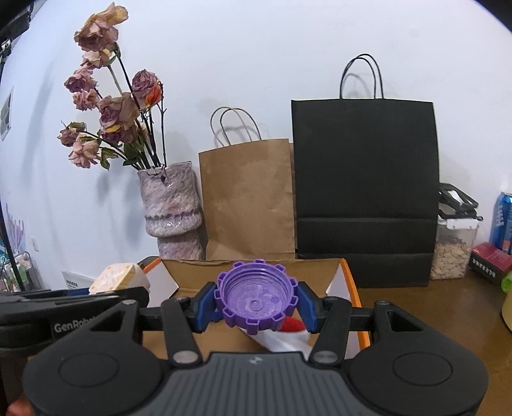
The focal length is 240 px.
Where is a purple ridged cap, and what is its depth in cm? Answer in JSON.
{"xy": [255, 296], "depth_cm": 14.3}
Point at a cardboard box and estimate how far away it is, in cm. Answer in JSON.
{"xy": [329, 276], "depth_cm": 36.8}
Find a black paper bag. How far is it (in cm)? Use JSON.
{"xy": [367, 159], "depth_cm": 33.8}
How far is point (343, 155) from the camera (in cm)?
34.9
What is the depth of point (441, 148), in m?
0.371
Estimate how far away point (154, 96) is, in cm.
28.4
